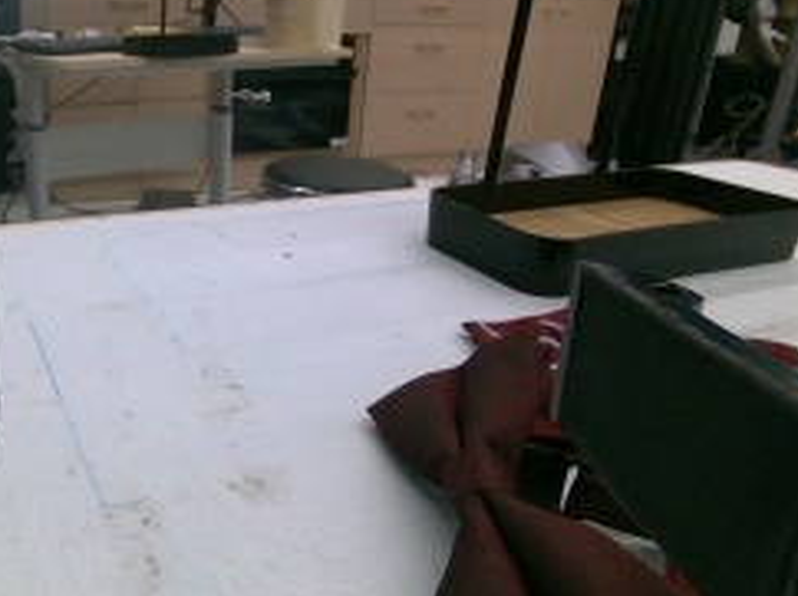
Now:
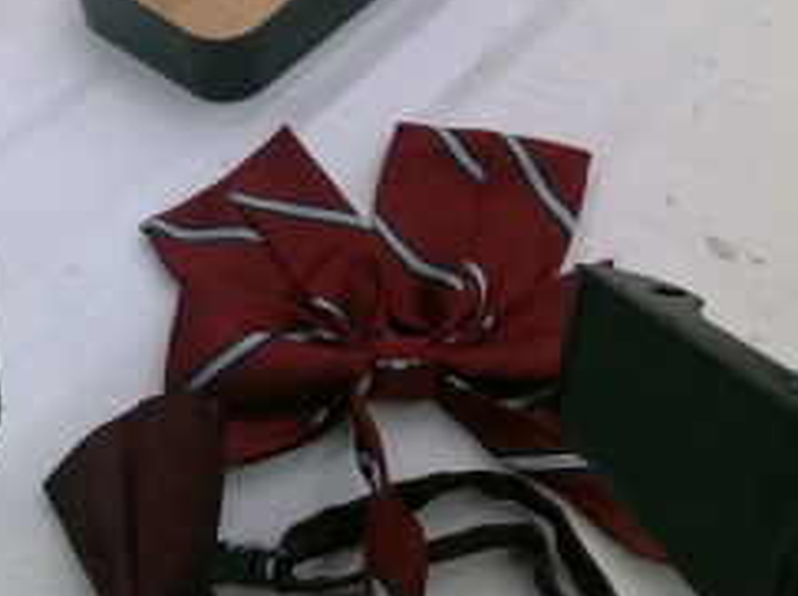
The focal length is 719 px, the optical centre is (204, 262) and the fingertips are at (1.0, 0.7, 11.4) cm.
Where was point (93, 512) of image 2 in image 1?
[421, 406]
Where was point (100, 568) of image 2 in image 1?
[423, 431]
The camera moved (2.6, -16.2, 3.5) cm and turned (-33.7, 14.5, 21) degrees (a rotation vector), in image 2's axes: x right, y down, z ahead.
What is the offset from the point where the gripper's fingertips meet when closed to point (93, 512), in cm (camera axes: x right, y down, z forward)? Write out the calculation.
In image 1: (421, 406)
Lens distortion: small
Without the rotation = (421, 406) rotated by (33.7, -14.5, -21) degrees = (198, -83)
Disparity in y = -83 − 512 = -595 px
Pixels from centre = -83 − 262 = -345 px
Depth = (focal length × move down − pixels from centre × move ahead) / disparity = (719 × (-16.2) − (-345) × 3.5) / (-595) = (-11647.8 − (-1207.5)) / (-595) = -10440.3 / (-595) = 17.5 cm
Right of the camera = (x − centre x) × depth / focal length = (93 − 204) × 17.5 / 719 = -2.7 cm
Down from the camera = (y − centre y) × depth / focal length = (512 − 262) × 17.5 / 719 = 6.1 cm
Offset = (right, down, depth) − fingertips = (-2.7, 6.1, 17.5) − (1.0, 0.7, 11.4) = (-3.7, 5.4, 6.1) cm
Is that point where the fingertips would close? no
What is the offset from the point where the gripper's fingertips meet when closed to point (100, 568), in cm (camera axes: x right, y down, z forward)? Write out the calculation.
In image 1: (423, 431)
Lens distortion: small
Without the rotation = (423, 431) rotated by (33.7, -14.5, -21) degrees = (207, -57)
Disparity in y = -57 − 568 = -625 px
Pixels from centre = -57 − 262 = -319 px
Depth = (focal length × move down − pixels from centre × move ahead) / disparity = (719 × (-16.2) − (-319) × 3.5) / (-625) = (-11647.8 − (-1116.5)) / (-625) = -10531.3 / (-625) = 16.9 cm
Right of the camera = (x − centre x) × depth / focal length = (100 − 204) × 16.9 / 719 = -2.4 cm
Down from the camera = (y − centre y) × depth / focal length = (568 − 262) × 16.9 / 719 = 7.2 cm
Offset = (right, down, depth) − fingertips = (-2.4, 7.2, 16.9) − (1.0, 0.7, 11.4) = (-3.4, 6.5, 5.5) cm
Is that point where the fingertips would close? no
